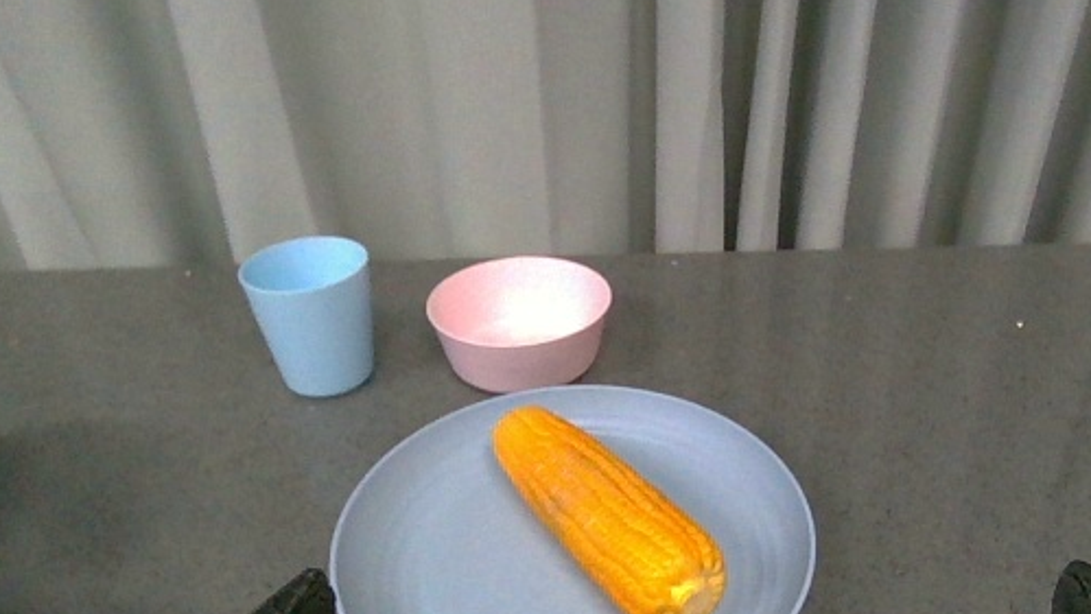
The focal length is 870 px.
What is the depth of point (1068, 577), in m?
0.098
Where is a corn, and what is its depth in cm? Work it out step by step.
Location: (602, 512)
Endpoints: (569, 554), (645, 478)
Size in pixels = √((645 - 569)² + (554 - 478)²) = 107 px
Actual size ≈ 4.9 cm
Distance from the camera = focal length · actual size / size in pixels = 870 · 4.9 / 107 = 39.8 cm
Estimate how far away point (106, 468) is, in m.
0.498
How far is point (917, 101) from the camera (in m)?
0.666
